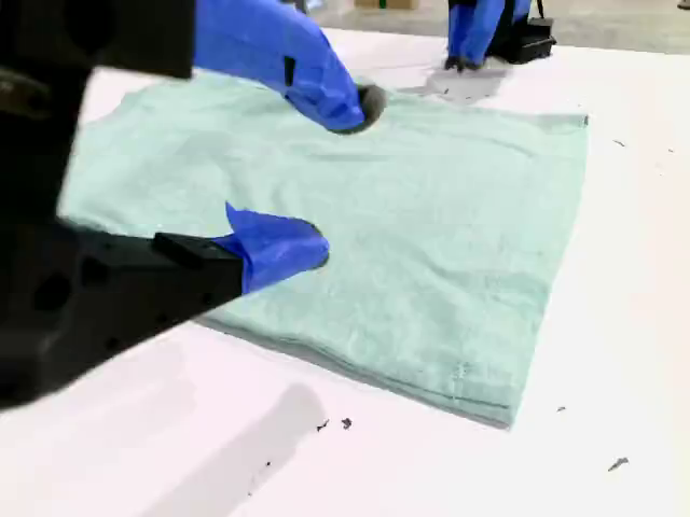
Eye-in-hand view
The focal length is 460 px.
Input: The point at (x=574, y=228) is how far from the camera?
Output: Approximately 200 millimeters.
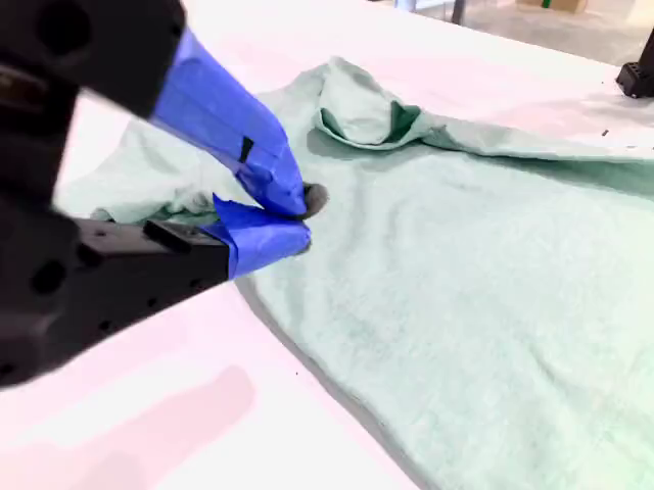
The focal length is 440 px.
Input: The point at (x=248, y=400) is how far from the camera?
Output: Approximately 132 millimeters.
